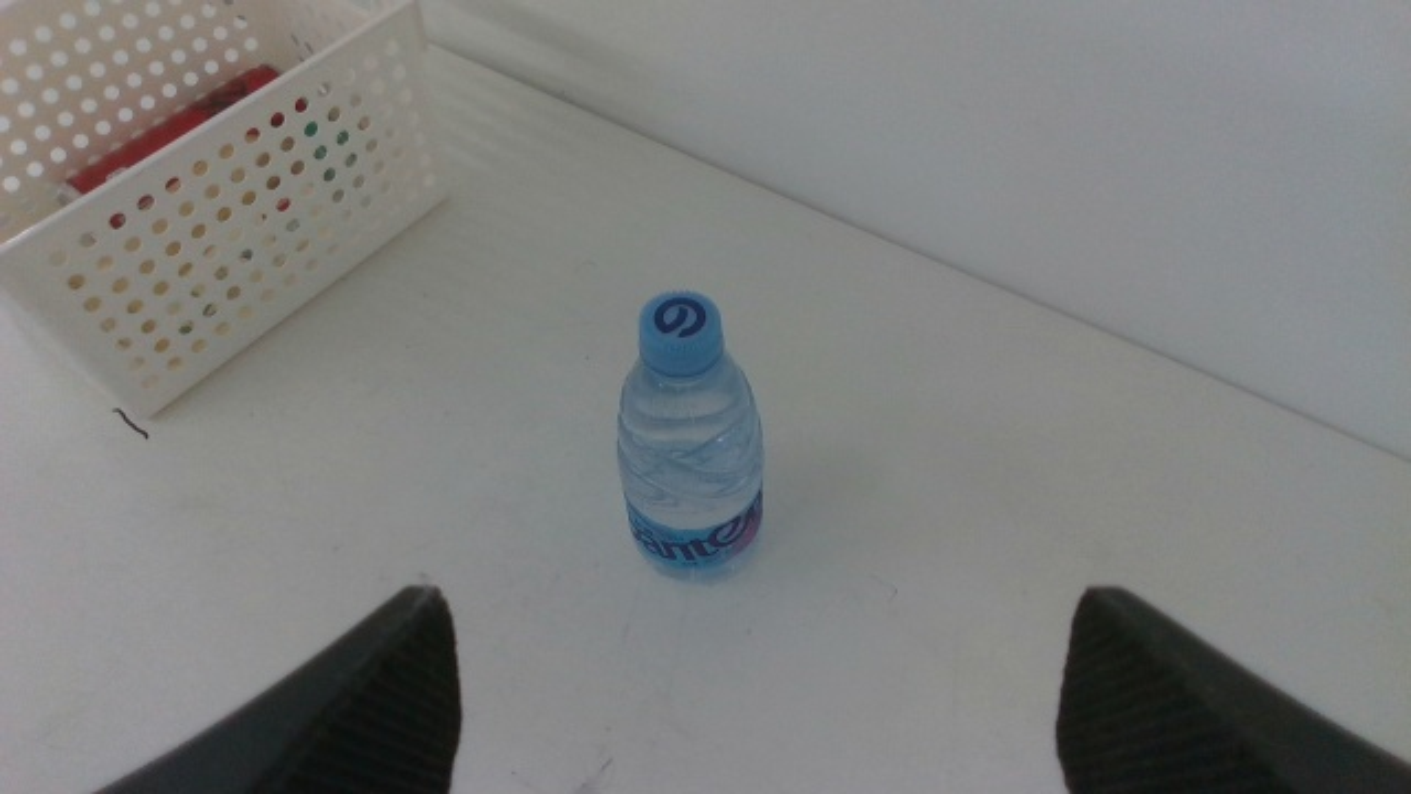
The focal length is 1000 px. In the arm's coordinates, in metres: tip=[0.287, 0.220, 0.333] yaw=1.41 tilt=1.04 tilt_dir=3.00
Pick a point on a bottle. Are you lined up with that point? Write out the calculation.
Bottle: at (688, 417)
Spot straight below the gripper: below the image
Error right in the image ≈ -0.019 m
Error up in the image ≈ 0.193 m
Image right, in the arm's axes = (cos(yaw), sin(yaw)) = (cos(1.41), sin(1.41)) = (0.160, 0.987)
Image up, in the arm's axes = (-sin(yaw), cos(yaw)) = (-0.987, 0.160)
Move = error right × image right + error up × image up = -0.019 × (0.160, 0.987) + 0.193 × (-0.987, 0.160) = (-0.194, 0.012) m
Goal = tip + move = (0.287, 0.220) + (-0.194, 0.012) = (0.093, 0.232) m
Distance to move = √((-0.194)² + 0.012²) = 0.194 m
Lined up (within 0.02 m)? 0.194 ≥ 0.02, so no
